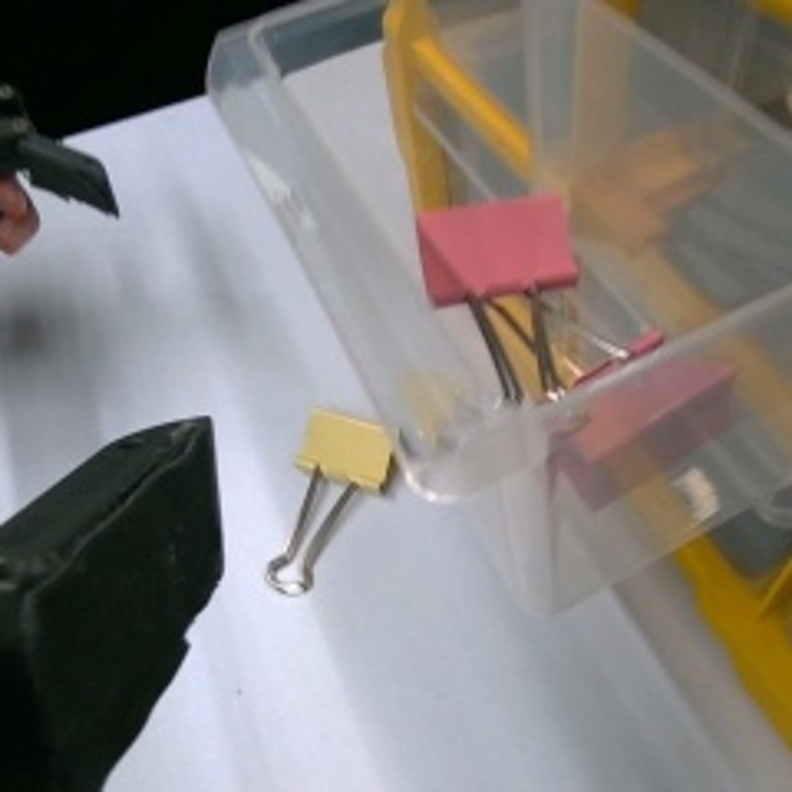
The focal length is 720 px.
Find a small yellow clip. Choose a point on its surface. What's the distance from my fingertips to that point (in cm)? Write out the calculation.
Where the fingertips would meet: at (526, 438), depth ≈ 11.2 cm
Small yellow clip: at (348, 450), depth ≈ 30.5 cm
Ahead = object depth - fingertip depth = 30.5 - 11.2 = 19.3 cm
Right of the fingertips ≈ -6.1 cm
Down from the fingertips ≈ 1.6 cm
Total distance = √(ahead² + right² + down²) = √(19.3² + (-6.1)² + 1.6²) = 20.3 cm
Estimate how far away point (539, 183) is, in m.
0.21
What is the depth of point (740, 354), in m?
0.10
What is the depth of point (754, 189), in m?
0.13
